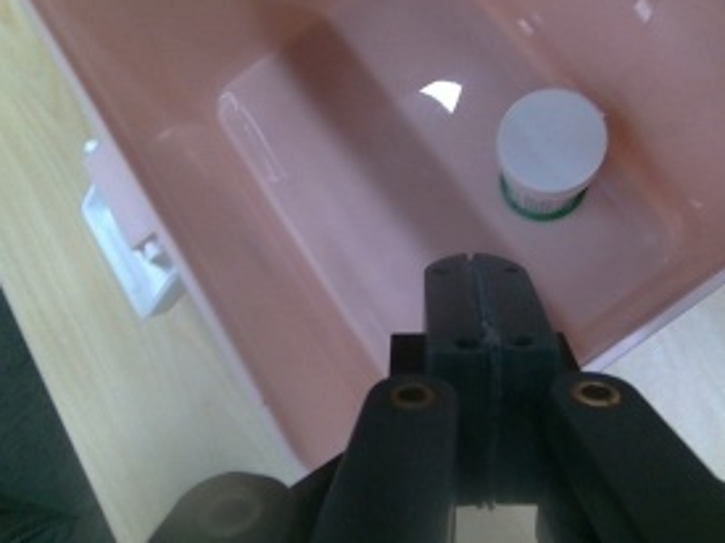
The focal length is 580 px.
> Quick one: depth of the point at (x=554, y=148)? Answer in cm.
about 20.5 centimetres
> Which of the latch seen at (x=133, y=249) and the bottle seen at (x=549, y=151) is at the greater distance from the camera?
the bottle
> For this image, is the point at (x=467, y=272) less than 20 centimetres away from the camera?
yep
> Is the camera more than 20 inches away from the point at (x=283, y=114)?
nope
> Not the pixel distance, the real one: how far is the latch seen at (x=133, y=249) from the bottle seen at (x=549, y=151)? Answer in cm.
about 14.3 centimetres
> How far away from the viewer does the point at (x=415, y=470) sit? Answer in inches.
about 2.4 inches
